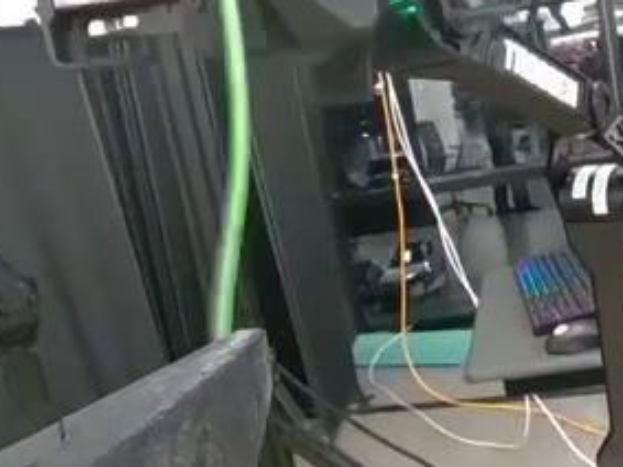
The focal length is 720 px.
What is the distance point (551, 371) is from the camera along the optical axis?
3.423 ft

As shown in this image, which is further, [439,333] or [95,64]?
[439,333]

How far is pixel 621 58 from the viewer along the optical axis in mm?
3108

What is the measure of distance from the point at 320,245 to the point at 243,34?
3.075 metres

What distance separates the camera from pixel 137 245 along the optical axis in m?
2.736

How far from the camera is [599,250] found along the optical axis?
0.549 meters

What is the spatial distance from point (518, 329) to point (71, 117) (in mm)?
1820

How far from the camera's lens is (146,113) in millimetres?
2777

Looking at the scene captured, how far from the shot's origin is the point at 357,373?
137.97 inches

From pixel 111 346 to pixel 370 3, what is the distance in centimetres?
248.3

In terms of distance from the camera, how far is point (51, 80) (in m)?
2.524

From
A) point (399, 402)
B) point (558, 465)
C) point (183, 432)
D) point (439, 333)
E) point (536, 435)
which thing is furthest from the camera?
point (439, 333)

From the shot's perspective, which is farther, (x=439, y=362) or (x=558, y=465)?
(x=439, y=362)

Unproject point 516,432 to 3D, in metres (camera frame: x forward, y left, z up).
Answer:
(2.578, -0.763, -0.750)

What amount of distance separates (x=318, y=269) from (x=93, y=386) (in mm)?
1088

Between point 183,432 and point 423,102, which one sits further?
point 423,102

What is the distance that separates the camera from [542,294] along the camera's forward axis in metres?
1.295

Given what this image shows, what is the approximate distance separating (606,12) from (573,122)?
9.709ft

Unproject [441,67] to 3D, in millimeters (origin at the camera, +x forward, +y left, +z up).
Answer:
(413, -76, 98)

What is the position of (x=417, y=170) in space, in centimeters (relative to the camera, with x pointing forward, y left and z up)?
(356.7, -53.7, 31.6)

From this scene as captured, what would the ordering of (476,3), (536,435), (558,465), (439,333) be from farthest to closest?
1. (439,333)
2. (536,435)
3. (558,465)
4. (476,3)

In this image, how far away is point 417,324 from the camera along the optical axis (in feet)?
12.189

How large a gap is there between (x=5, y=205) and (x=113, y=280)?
422mm
